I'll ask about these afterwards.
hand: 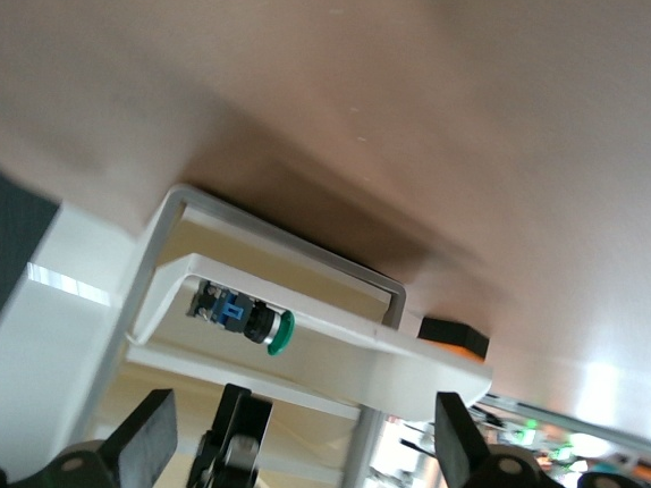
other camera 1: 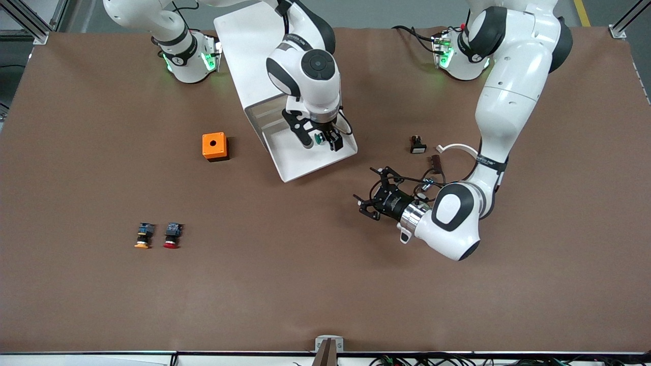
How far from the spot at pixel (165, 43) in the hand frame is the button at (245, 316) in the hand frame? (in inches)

7.6

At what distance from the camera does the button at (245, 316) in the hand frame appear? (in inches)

13.2

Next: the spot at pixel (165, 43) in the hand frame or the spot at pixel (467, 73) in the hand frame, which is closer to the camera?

spot at pixel (467, 73) in the hand frame

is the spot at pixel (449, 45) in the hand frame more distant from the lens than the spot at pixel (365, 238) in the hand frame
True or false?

false

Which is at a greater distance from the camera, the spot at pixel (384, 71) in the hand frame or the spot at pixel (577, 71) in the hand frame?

spot at pixel (384, 71) in the hand frame

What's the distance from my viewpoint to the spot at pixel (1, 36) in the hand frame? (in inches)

10.9

